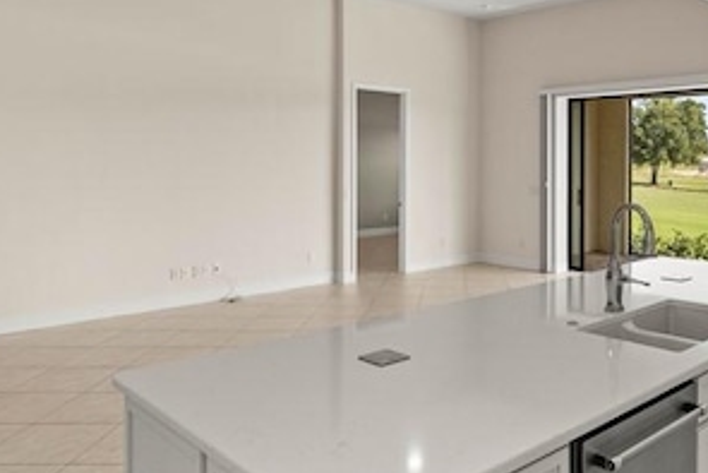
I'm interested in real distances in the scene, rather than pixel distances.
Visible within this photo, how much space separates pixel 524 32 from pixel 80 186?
4.80 meters

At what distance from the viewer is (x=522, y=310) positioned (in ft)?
7.13

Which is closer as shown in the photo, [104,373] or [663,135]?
[104,373]

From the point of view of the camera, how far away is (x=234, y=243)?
20.5 ft

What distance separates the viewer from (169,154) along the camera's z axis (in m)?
5.82

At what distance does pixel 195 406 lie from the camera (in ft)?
4.84

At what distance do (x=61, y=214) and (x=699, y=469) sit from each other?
16.3ft

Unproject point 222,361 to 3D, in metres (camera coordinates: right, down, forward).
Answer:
(-0.32, 0.31, 1.81)

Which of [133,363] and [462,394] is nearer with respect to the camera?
[462,394]

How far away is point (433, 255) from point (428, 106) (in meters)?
1.75

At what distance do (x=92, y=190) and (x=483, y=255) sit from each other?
439 centimetres

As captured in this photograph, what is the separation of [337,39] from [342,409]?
571 cm

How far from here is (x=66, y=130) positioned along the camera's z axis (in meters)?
5.34

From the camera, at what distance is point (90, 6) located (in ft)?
17.4

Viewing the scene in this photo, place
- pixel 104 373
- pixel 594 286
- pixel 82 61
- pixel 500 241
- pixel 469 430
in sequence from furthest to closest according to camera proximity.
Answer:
pixel 500 241 → pixel 82 61 → pixel 104 373 → pixel 594 286 → pixel 469 430

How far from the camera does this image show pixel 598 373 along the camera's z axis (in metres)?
1.53

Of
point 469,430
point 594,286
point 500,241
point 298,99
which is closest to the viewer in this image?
point 469,430

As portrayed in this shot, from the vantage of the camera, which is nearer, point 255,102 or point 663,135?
point 255,102

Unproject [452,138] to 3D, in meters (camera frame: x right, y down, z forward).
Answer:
(1.23, -1.21, 7.56)

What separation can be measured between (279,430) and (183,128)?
16.1 feet

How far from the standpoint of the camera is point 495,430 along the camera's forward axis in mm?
1239

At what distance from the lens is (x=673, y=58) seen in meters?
5.67

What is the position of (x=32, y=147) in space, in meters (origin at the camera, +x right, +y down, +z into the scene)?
(-2.32, -0.71, 5.24)
